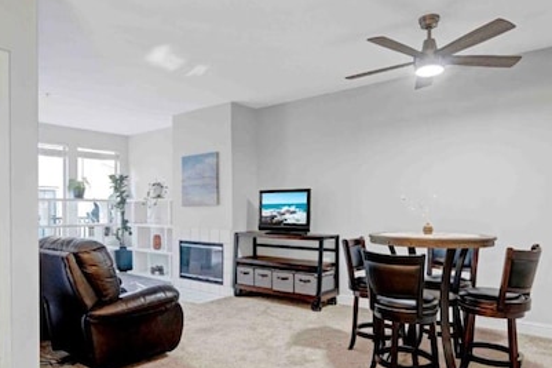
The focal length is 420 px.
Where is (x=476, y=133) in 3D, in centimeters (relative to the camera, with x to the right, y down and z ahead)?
(206, -51, 457)

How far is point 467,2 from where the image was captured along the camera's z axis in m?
3.27

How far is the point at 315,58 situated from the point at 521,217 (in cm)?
255

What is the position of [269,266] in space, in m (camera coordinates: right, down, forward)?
(-0.10, 1.07, 5.33)

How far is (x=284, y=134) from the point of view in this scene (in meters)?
6.09

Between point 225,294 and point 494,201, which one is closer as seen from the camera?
point 494,201

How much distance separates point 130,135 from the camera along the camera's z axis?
27.3 feet

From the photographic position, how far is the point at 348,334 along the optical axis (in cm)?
402

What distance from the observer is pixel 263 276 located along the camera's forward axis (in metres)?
5.39

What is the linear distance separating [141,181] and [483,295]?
6.63 meters

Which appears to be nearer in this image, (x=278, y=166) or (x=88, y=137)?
(x=278, y=166)

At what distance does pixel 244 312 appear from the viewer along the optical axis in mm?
4834

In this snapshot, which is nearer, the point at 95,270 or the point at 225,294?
the point at 95,270

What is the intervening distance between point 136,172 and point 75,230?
64.2 inches

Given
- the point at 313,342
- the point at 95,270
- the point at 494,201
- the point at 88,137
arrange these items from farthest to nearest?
the point at 88,137
the point at 494,201
the point at 313,342
the point at 95,270

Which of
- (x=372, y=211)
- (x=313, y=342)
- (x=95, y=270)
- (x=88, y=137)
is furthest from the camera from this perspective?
(x=88, y=137)

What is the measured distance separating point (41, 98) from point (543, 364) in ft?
20.5

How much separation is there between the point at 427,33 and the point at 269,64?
156 cm

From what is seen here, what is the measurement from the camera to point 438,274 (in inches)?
159

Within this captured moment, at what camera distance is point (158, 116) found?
674cm

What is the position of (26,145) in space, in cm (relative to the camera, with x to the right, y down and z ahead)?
(-143, -22, 233)

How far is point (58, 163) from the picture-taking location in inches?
290

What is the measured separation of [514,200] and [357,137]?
74.0 inches
